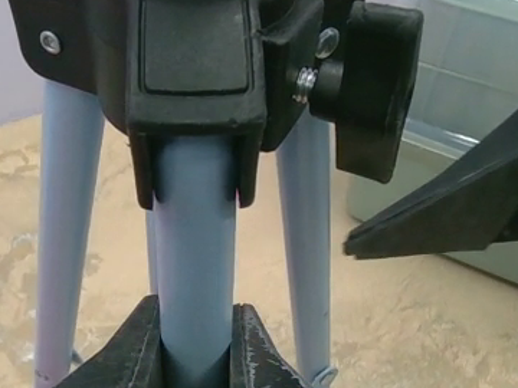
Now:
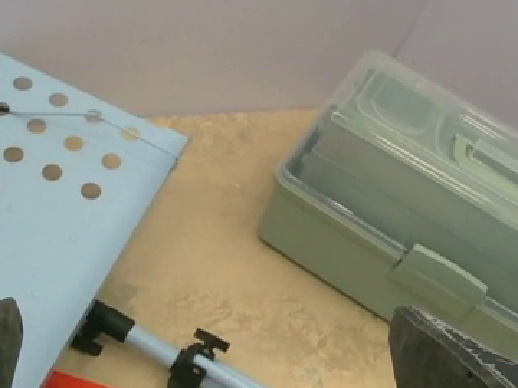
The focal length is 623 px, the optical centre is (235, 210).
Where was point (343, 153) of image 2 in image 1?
[458, 47]
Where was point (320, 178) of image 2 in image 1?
[427, 102]
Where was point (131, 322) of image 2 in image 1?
out of view
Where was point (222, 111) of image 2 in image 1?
hidden
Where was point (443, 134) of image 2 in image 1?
out of view
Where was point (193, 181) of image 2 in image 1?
hidden
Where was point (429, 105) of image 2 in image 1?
out of view
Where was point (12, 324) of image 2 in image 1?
on the gripper
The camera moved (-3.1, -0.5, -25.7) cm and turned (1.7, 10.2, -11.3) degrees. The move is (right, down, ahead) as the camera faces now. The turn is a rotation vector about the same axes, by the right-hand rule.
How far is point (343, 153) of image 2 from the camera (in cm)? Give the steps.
In image 1: (458, 47)
Lens distortion: small
Without the rotation = (458, 47) rotated by (-1.7, -10.2, 11.3) degrees = (363, 108)
Disparity in y = 108 - 153 = -45 px
Pixels from centre = 108 - 210 = -102 px
Depth = (focal length · move down - pixels from centre · move ahead) / disparity = (623 · (-0.5) - (-102) · (-25.7)) / (-45) = (-311.5 - 2621.4) / (-45) = -2932.9 / (-45) = 65.2 cm
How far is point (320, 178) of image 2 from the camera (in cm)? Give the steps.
In image 1: (427, 102)
Lens distortion: small
Without the rotation = (427, 102) rotated by (-1.7, -10.2, 11.3) degrees = (326, 152)
Disparity in y = 152 - 178 = -26 px
Pixels from centre = 152 - 210 = -58 px
Depth = (focal length · move down - pixels from centre · move ahead) / disparity = (623 · (-0.5) - (-58) · (-25.7)) / (-26) = (-311.5 - 1490.6) / (-26) = -1802.1 / (-26) = 69.3 cm
